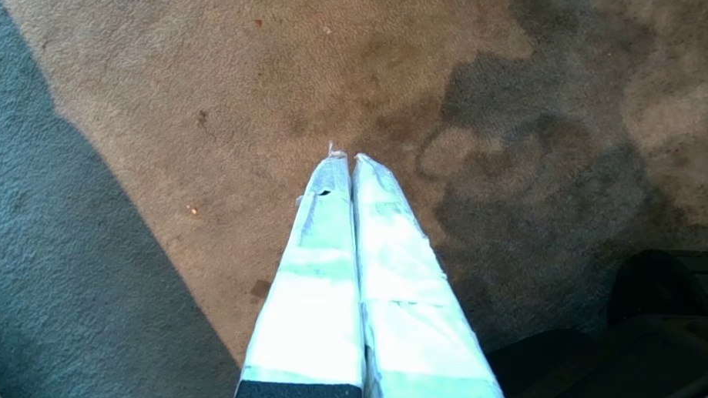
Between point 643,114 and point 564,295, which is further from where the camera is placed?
point 564,295

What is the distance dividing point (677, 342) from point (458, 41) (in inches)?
11.75

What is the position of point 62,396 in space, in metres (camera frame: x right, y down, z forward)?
(-0.332, 0.225, 0.536)

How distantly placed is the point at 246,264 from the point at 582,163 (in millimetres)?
350

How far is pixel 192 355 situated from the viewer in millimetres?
535

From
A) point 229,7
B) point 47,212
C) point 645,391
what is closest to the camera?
point 645,391

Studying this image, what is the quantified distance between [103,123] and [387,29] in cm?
28.9

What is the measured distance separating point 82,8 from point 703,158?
613 mm

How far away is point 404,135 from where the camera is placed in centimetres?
49.6

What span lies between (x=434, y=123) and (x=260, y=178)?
17.9 centimetres

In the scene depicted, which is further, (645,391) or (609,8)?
(609,8)

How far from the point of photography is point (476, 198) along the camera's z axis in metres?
0.516

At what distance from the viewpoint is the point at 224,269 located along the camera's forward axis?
0.515m

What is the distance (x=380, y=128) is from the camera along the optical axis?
49.2 cm

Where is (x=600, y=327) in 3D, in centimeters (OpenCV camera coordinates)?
(25.9, 13.7, 56.0)

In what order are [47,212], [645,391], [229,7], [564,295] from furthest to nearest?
[564,295] > [47,212] > [229,7] > [645,391]

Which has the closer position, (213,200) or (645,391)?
(645,391)

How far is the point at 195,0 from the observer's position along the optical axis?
45.0 cm

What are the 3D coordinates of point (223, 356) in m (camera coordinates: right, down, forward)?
(-0.145, 0.174, 0.538)

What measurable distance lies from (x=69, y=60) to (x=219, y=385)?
37.5cm

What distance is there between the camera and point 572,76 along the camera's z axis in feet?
1.620

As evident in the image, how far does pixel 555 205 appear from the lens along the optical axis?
0.523 meters

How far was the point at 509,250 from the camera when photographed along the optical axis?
532 millimetres
